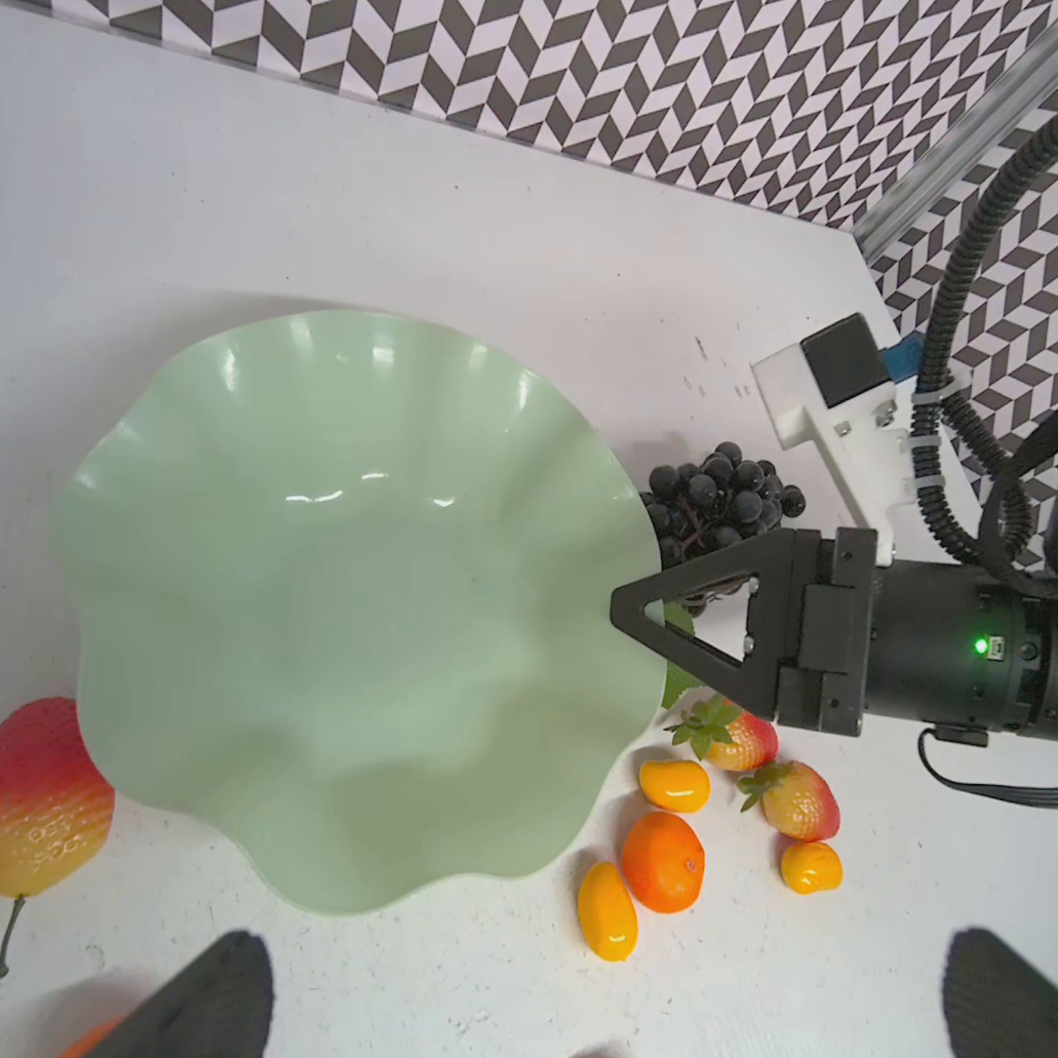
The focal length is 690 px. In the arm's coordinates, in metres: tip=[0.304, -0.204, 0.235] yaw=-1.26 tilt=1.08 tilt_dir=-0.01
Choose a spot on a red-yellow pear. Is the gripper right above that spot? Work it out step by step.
Red-yellow pear: pixel (35, 802)
Going straight down, the gripper lands at: (277, 960)
Gap right in the image ≈ -0.084 m
Gap up in the image ≈ 0.037 m
Image right, in the arm's axes = (cos(yaw), sin(yaw)) = (cos(-1.26), sin(-1.26)) = (0.306, -0.952)
Image up, in the arm's axes = (-sin(yaw), cos(yaw)) = (0.952, 0.306)
Move = gap right * image right + gap up * image up = -0.084 * (0.306, -0.952) + 0.037 * (0.952, 0.306) = (0.010, 0.091) m
Goal = tip + move = (0.304, -0.204) + (0.010, 0.091) = (0.314, -0.113) m
Distance to move = sqrt(0.010^2 + 0.091^2) = 0.092 m
Lined up (within 0.02 m)? 0.092 >= 0.02, so no
